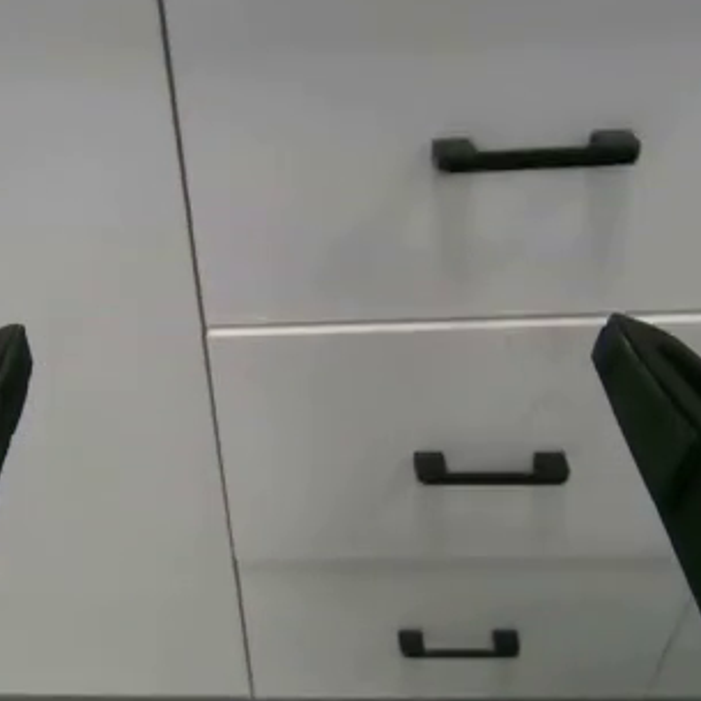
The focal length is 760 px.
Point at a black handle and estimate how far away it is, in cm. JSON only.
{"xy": [612, 150], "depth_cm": 37.3}
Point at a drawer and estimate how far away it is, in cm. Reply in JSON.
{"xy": [345, 63], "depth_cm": 36.8}
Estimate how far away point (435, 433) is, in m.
0.498
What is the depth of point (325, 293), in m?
0.443
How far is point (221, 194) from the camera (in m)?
0.409
